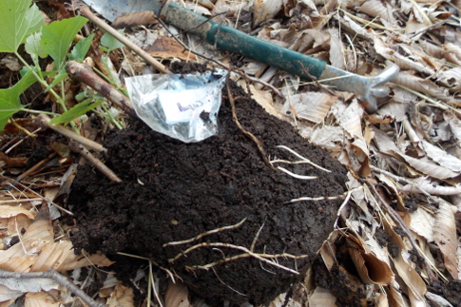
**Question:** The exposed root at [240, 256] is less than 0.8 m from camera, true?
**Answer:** Yes

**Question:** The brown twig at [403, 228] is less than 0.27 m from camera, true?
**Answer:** No

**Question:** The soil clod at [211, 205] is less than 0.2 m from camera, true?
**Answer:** No

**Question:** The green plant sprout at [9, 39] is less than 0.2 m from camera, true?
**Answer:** No

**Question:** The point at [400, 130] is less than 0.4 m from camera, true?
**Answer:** No

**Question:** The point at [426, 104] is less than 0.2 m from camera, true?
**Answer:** No

